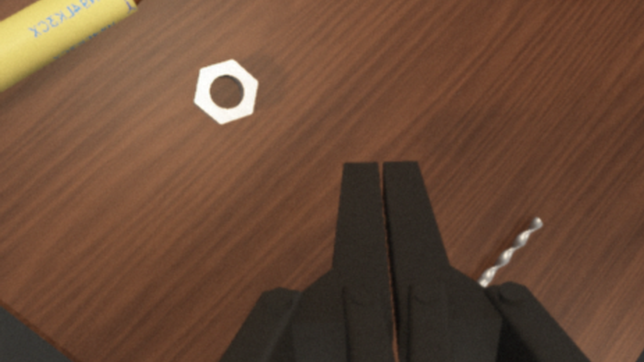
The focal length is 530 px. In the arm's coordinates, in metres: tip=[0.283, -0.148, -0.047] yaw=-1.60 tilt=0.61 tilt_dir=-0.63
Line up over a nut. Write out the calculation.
Nut: at (238, 80)
Going straight down, the gripper lands at: (338, 173)
Error right in the picture ≈ -0.033 m
Error up in the picture ≈ 0.030 m
Picture right, in the arm's axes = (cos(yaw), sin(yaw)) = (cos(-1.60), sin(-1.60)) = (-0.029, -1.000)
Picture up, in the arm's axes = (-sin(yaw), cos(yaw)) = (1.000, -0.029)
Move = error right × picture right + error up × picture up = -0.033 × (-0.029, -1.000) + 0.030 × (1.000, -0.029) = (0.031, 0.032) m
Target = tip + move = (0.283, -0.148) + (0.031, 0.032) = (0.314, -0.116) m
Distance to move = √(0.031² + 0.032²) = 0.045 m
Lined up before moving (within 0.02 m)? 0.045 ≥ 0.02, so no
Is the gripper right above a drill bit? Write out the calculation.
Drill bit: at (508, 252)
Going straight down, the gripper lands at: (338, 173)
Error right in the picture ≈ 0.064 m
Error up in the picture ≈ -0.032 m
Picture right, in the arm's axes = (cos(yaw), sin(yaw)) = (cos(-1.60), sin(-1.60)) = (-0.029, -1.000)
Picture up, in the arm's axes = (-sin(yaw), cos(yaw)) = (1.000, -0.029)
Move = error right × picture right + error up × picture up = 0.064 × (-0.029, -1.000) + (-0.032) × (1.000, -0.029) = (-0.034, -0.063) m
Target = tip + move = (0.283, -0.148) + (-0.034, -0.063) = (0.249, -0.211) m
Distance to move = √((-0.034)² + (-0.063)²) = 0.072 m
Lined up (within 0.02 m)? 0.072 ≥ 0.02, so no
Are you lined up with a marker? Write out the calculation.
Marker: at (77, 13)
Going straight down, the gripper lands at: (338, 173)
Error right in the picture ≈ -0.073 m
Error up in the picture ≈ 0.045 m
Picture right, in the arm's axes = (cos(yaw), sin(yaw)) = (cos(-1.60), sin(-1.60)) = (-0.029, -1.000)
Picture up, in the arm's axes = (-sin(yaw), cos(yaw)) = (1.000, -0.029)
Move = error right × picture right + error up × picture up = -0.073 × (-0.029, -1.000) + 0.045 × (1.000, -0.029) = (0.047, 0.072) m
Target = tip + move = (0.283, -0.148) + (0.047, 0.072) = (0.330, -0.076) m
Distance to move = √(0.047² + 0.072²) = 0.086 m
Lined up (within 0.02 m)? 0.086 ≥ 0.02, so no
